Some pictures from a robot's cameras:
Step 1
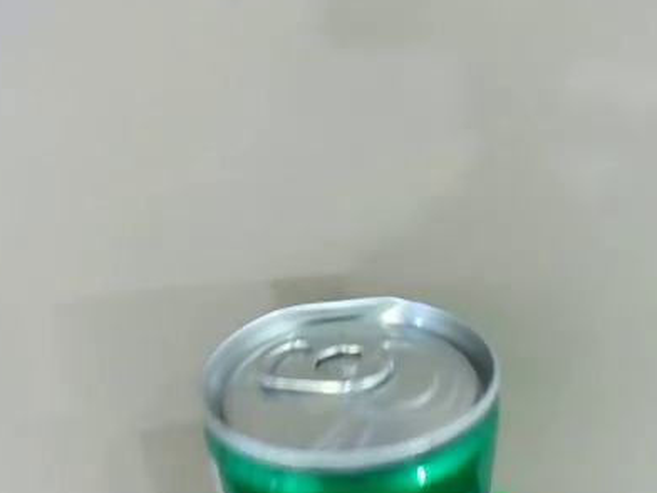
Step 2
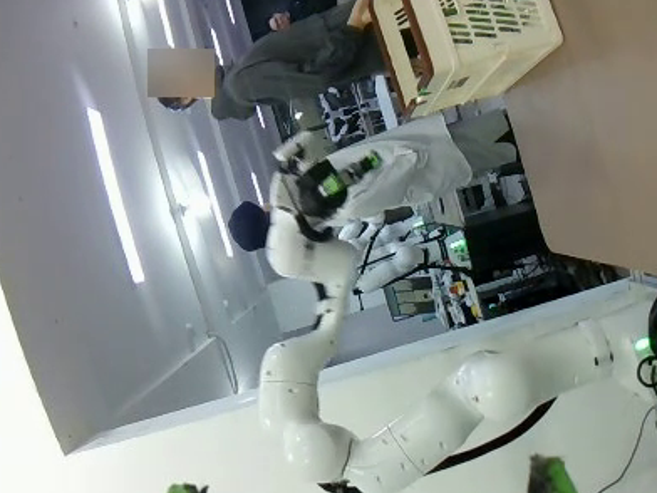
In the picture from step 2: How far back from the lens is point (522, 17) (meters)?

Around 0.775 m

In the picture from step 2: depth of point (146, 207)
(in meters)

Around 4.067 m

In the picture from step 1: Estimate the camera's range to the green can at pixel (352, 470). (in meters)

Around 0.082 m

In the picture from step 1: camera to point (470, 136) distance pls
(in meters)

Around 0.128 m

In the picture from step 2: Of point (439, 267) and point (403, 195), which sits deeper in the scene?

Point (439, 267)

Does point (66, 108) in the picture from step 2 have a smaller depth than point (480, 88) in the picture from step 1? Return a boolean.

False

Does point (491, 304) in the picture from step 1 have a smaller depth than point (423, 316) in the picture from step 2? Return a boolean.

True

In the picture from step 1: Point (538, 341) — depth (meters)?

Around 0.140 m

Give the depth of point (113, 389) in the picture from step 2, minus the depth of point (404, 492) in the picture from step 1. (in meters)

2.788 m

